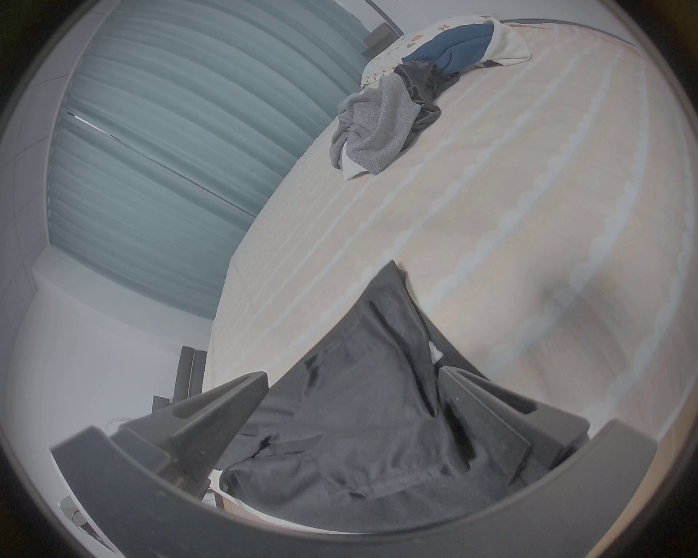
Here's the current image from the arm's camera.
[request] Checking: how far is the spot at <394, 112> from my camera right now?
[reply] 24.2 cm
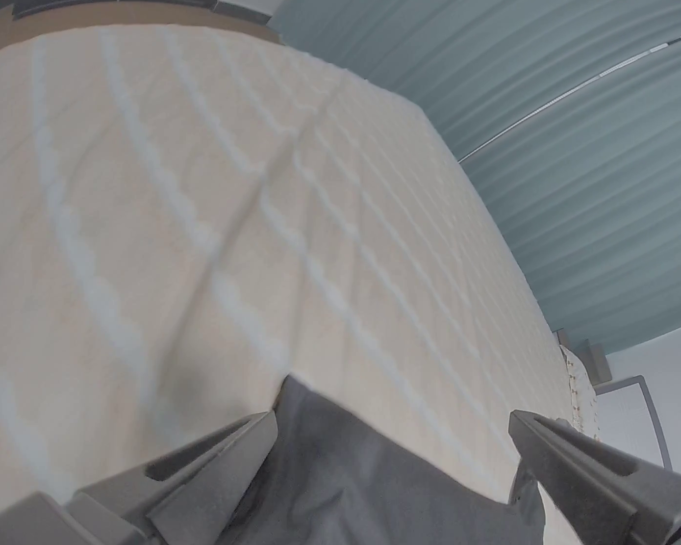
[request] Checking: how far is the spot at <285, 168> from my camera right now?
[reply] 26.0 cm
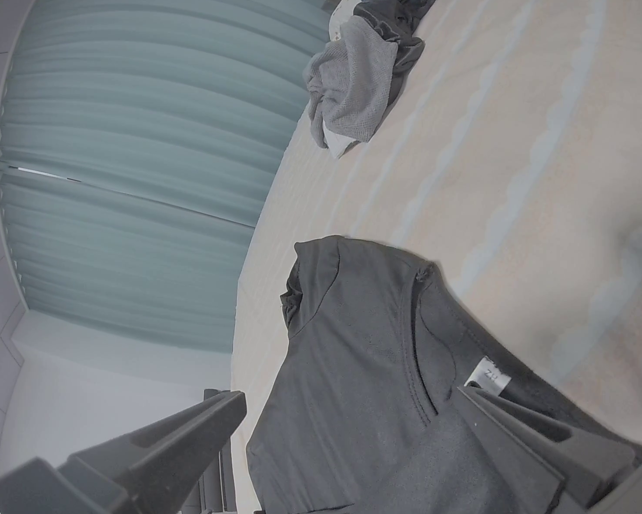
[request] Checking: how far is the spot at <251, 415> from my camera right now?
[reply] 51.8 cm
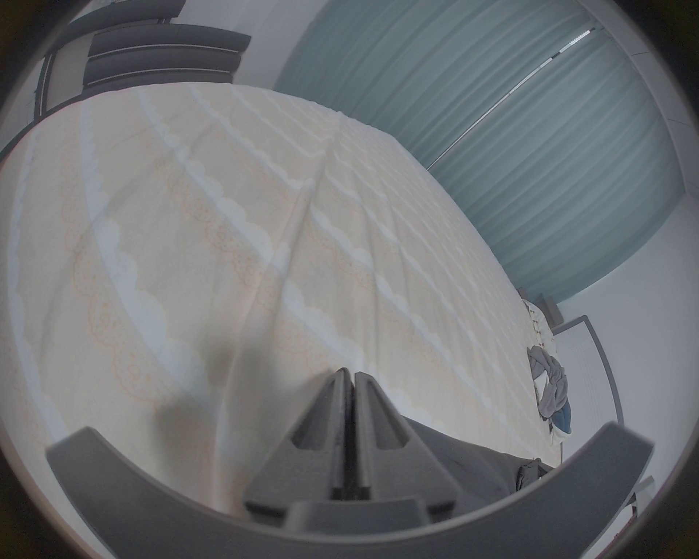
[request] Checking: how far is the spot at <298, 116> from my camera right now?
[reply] 28.6 cm
